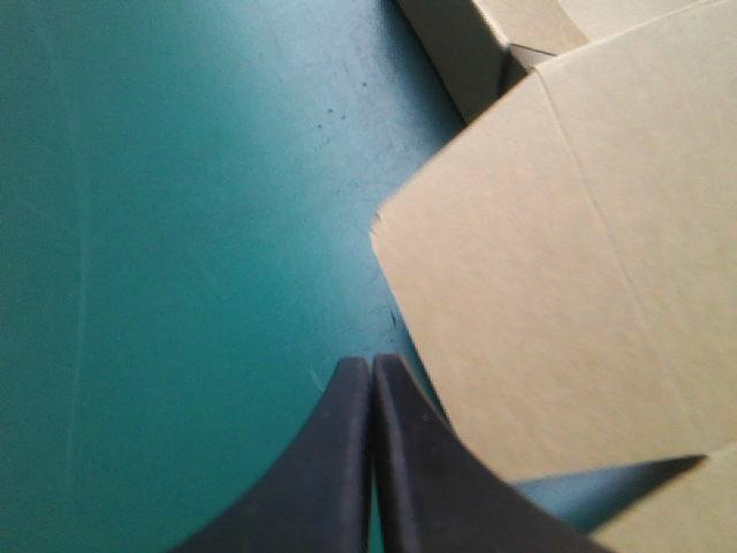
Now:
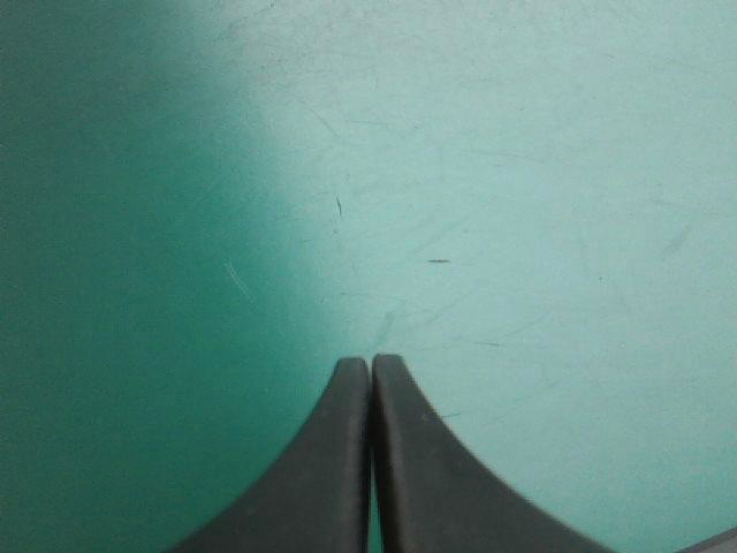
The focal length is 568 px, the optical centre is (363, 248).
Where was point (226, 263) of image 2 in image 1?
[307, 368]
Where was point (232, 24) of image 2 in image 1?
[297, 159]
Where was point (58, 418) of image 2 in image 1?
[193, 496]
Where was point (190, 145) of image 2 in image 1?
[272, 268]
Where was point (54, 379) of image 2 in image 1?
[187, 465]
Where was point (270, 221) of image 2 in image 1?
[339, 332]
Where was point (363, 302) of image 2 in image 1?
hidden
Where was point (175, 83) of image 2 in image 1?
[256, 213]
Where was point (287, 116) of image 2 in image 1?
[347, 241]
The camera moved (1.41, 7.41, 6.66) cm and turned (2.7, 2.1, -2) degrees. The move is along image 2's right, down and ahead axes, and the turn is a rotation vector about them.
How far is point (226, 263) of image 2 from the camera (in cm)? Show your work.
Same point in image 1: (307, 368)
Lens distortion: small
Without the rotation = (307, 368) rotated by (-2.7, -2.1, 2) degrees = (280, 394)
Shift in y = 394 - 263 = 131 px
Pixels from centre = 394 - 248 = 146 px
Depth = (focal length * move down - pixels from centre * move ahead) / shift = (568 * 7.41 - 146 * 6.66) / 131 = (4208.88 - 972.36) / 131 = 3236.52 / 131 = 24.7 cm
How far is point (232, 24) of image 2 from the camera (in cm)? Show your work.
Same point in image 1: (297, 159)
Lens distortion: small
Without the rotation = (297, 159) rotated by (-2.7, -2.1, 2) degrees = (279, 183)
Shift in y = 183 - 24 = 159 px
Pixels from centre = 183 - 248 = -65 px
Depth = (focal length * move down - pixels from centre * move ahead) / shift = (568 * 7.41 - (-65) * 6.66) / 159 = (4208.88 - (-432.9)) / 159 = 4641.78 / 159 = 29.2 cm
